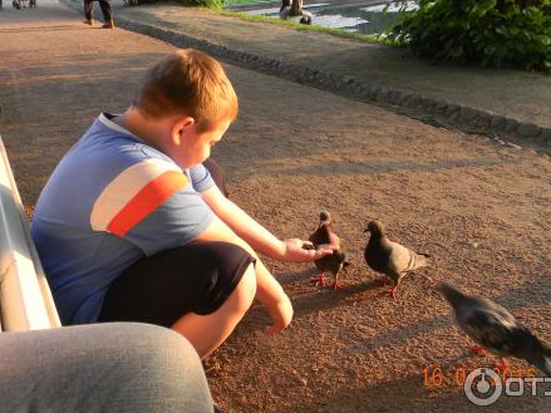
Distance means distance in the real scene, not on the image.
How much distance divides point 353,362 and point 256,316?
0.56 meters

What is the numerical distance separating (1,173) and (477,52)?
7.65 metres

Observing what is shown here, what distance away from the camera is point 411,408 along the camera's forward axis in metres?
2.51

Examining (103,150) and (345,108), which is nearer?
(103,150)

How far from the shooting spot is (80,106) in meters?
7.49

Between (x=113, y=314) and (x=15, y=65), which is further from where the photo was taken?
(x=15, y=65)

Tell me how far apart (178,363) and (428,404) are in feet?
4.88

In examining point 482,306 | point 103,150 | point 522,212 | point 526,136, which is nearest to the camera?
point 103,150

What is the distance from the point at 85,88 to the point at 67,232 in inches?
264

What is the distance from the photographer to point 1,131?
21.5ft

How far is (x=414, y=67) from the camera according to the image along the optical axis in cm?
899

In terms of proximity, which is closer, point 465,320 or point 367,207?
point 465,320

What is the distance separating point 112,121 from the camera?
2.38m

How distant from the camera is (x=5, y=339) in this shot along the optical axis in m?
1.37

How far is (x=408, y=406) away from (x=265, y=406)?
1.84ft

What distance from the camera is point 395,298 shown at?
333cm

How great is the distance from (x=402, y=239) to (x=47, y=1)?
24.3m

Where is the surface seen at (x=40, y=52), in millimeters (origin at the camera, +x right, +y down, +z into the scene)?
(-4320, -2842, 11858)

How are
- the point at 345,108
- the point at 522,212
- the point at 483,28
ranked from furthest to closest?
the point at 483,28 > the point at 345,108 > the point at 522,212

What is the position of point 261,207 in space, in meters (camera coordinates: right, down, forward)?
(-0.10, 0.01, 4.53)

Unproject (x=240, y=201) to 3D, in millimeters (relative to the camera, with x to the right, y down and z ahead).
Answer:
(-254, -36, 4652)

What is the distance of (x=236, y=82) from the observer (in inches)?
351

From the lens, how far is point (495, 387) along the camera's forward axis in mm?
2623
